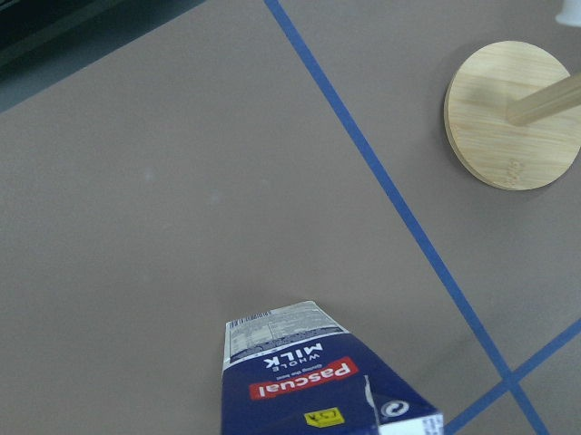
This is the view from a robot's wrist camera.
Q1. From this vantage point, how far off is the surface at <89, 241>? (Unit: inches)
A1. 12.1 inches

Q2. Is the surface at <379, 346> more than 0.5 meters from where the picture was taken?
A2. no

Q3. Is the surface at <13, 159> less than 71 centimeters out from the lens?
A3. yes

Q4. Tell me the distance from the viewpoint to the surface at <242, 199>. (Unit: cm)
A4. 32.6 centimeters

